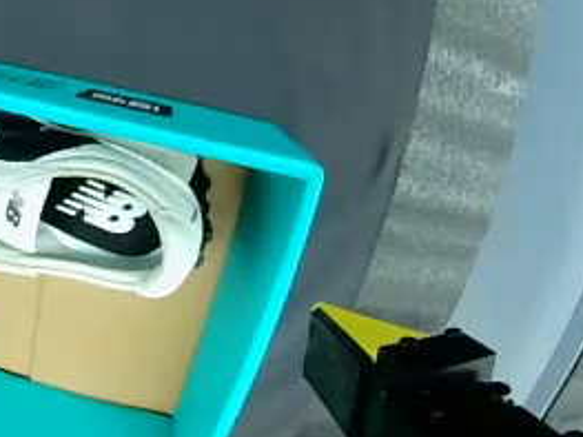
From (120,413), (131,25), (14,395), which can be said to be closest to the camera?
(131,25)

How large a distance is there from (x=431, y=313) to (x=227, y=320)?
23.2 centimetres

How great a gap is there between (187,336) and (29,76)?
0.255 metres

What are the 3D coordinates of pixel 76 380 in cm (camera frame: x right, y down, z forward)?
(-18.9, 16.1, 39.3)

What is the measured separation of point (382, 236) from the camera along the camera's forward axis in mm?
415

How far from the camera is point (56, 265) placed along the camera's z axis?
0.260 meters

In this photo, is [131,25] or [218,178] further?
[218,178]

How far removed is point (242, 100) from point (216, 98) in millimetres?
20

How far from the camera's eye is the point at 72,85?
27.2 cm

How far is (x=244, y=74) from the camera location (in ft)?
1.111

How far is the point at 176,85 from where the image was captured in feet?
1.083

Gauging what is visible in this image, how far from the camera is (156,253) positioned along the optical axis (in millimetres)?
306

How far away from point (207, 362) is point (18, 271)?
0.164 m

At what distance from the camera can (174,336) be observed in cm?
39.8

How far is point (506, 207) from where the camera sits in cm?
44.3

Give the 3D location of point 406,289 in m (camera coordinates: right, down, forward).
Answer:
(0.114, 0.070, 0.443)

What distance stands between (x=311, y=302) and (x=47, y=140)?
0.264 metres

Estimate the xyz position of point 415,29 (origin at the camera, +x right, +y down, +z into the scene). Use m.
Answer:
(0.111, -0.147, 0.359)

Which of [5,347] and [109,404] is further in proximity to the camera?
[109,404]

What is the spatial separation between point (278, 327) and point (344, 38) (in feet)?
0.819

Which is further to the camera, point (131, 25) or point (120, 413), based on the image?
point (120, 413)

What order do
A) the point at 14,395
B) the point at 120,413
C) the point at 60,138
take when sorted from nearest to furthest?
the point at 60,138 → the point at 14,395 → the point at 120,413

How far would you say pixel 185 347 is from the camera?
1.329 feet
